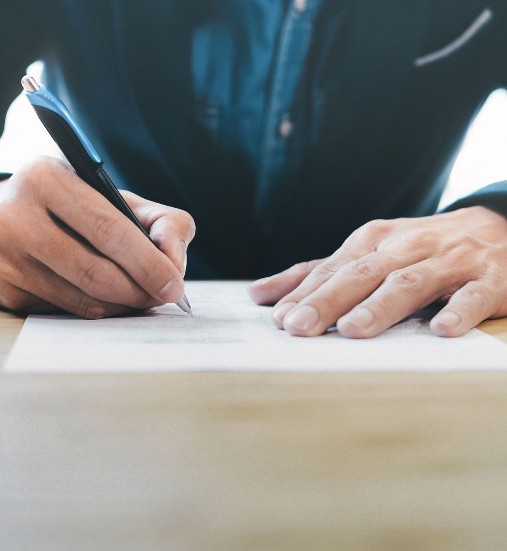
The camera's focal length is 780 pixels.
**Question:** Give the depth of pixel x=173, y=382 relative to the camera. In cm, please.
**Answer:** 27.6

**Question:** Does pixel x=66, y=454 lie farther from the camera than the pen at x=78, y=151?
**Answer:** No.

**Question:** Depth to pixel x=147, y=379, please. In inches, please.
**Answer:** 10.9

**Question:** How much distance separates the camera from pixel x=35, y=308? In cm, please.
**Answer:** 38.5

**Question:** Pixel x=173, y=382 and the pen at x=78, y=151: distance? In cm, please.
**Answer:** 13.4

